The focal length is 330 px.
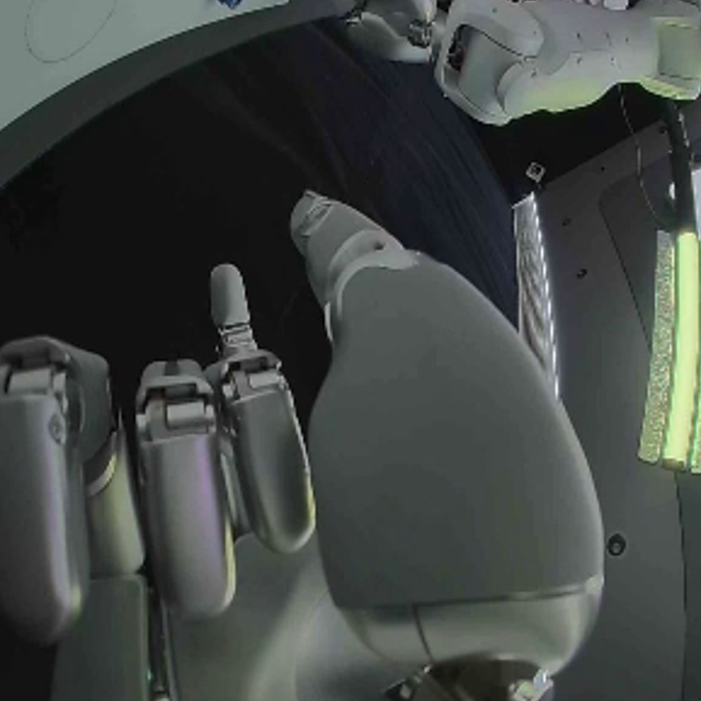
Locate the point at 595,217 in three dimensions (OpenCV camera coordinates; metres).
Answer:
(1.848, -0.767, 1.984)

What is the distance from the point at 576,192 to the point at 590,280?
3.056 ft

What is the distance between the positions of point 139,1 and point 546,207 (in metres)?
3.190

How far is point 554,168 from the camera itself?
257.4 cm

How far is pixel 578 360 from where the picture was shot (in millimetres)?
1608

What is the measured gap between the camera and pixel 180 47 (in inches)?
9.93

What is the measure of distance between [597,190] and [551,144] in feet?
1.992

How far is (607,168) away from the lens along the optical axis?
2081 millimetres

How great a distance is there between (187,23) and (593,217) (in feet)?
8.995

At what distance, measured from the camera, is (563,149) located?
2.407 metres

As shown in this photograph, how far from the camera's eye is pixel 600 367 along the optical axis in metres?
1.477

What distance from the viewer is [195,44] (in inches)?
10.59

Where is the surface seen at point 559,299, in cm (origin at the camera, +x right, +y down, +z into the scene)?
(140.8, -25.8, 194.6)

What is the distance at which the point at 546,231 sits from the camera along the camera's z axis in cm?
238.8

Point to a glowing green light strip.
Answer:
(677,348)
